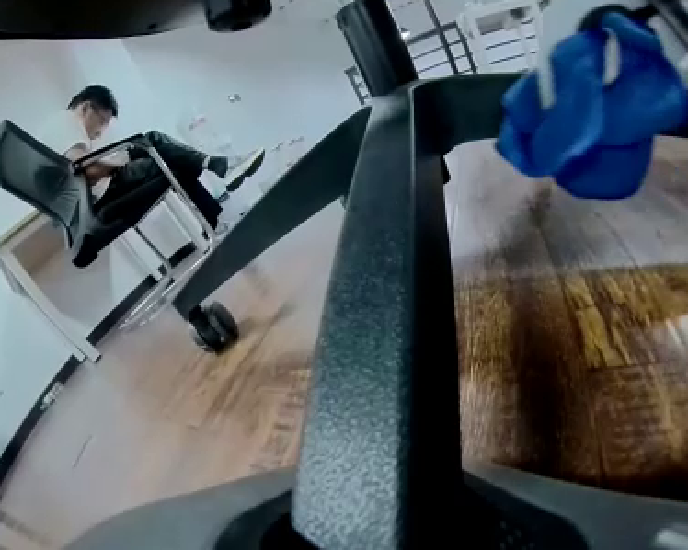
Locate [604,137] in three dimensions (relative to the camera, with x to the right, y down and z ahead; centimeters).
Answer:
(12.6, -7.8, 10.1)

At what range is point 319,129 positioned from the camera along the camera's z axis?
3.677m

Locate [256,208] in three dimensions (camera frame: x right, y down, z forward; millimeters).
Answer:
(-78, -60, 253)

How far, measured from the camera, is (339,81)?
11.453 ft

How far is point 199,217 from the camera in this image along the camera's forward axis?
126.7cm

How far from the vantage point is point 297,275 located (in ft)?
1.543

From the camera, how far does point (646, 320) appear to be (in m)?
0.112

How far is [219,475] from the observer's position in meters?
0.193

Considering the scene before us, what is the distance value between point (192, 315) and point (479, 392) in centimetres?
34.7

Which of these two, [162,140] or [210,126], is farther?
[210,126]

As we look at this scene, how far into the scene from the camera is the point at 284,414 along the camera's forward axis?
0.216 m

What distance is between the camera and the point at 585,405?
0.332 ft

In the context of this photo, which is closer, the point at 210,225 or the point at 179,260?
the point at 210,225

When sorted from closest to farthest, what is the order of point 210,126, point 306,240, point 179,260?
point 306,240 → point 179,260 → point 210,126

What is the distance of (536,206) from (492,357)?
9.00 inches

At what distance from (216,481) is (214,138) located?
3.380 m

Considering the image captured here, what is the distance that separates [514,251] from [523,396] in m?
0.159
